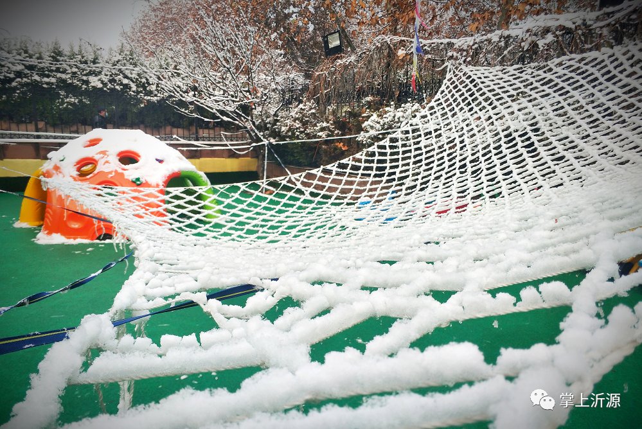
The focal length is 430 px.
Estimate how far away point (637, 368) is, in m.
2.38
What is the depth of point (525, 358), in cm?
146.4
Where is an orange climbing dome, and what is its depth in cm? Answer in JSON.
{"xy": [108, 171], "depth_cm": 439.3}
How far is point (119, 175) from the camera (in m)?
4.40
